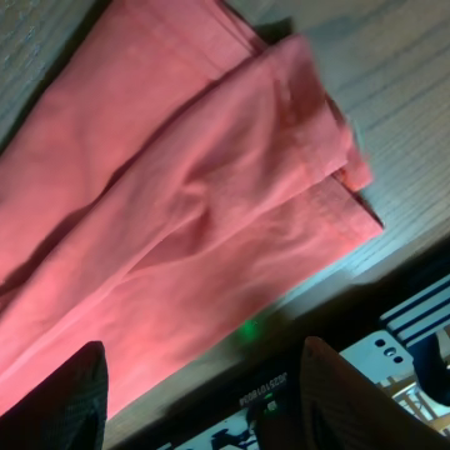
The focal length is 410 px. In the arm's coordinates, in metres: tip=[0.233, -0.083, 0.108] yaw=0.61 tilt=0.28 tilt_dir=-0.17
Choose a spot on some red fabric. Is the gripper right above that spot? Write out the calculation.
Red fabric: at (161, 205)
Spot straight below the gripper: (155, 170)
Error right in the picture ≈ 0.001 m
Error up in the picture ≈ -0.016 m
Picture right, in the arm's axes = (cos(yaw), sin(yaw)) = (cos(0.61), sin(0.61)) = (0.820, 0.573)
Picture up, in the arm's axes = (-sin(yaw), cos(yaw)) = (-0.573, 0.820)
Move = error right × picture right + error up × picture up = 0.001 × (0.820, 0.573) + (-0.016) × (-0.573, 0.820) = (0.010, -0.013) m
Goal = tip + move = (0.233, -0.083) + (0.010, -0.013) = (0.243, -0.096) m
Length of the move = √(0.010² + (-0.013)²) = 0.016 m
Lined up (within 0.02 m)? 0.016 < 0.02, so yes
